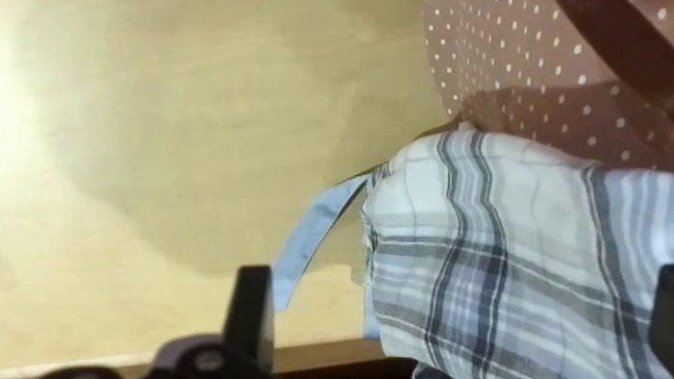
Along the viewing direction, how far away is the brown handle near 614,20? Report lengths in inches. It's 10.0 inches away.
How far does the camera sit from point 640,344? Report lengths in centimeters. 23.4 centimeters from the camera.
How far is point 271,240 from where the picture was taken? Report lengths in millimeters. Depth: 704 millimeters.
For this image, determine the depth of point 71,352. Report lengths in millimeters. Depth: 735 millimeters.
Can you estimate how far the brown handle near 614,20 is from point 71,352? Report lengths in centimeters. Close to 65.5 centimeters.
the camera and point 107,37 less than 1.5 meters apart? yes
